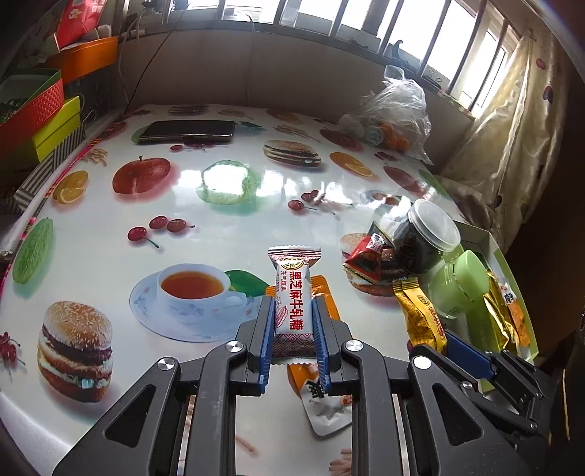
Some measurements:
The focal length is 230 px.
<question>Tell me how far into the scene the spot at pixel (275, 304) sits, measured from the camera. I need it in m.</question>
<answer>Maybe 0.117 m.</answer>
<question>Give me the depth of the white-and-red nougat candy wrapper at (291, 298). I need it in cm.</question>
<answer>Close to 11.6 cm.</answer>
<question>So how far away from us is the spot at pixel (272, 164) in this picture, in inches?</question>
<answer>I'd say 11.8 in.</answer>
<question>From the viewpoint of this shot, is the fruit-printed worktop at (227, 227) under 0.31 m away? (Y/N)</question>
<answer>Y</answer>
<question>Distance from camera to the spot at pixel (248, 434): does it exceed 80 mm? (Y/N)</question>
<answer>Y</answer>
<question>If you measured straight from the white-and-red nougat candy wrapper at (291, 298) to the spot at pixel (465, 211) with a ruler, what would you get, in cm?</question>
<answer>The distance is about 72.0 cm.</answer>
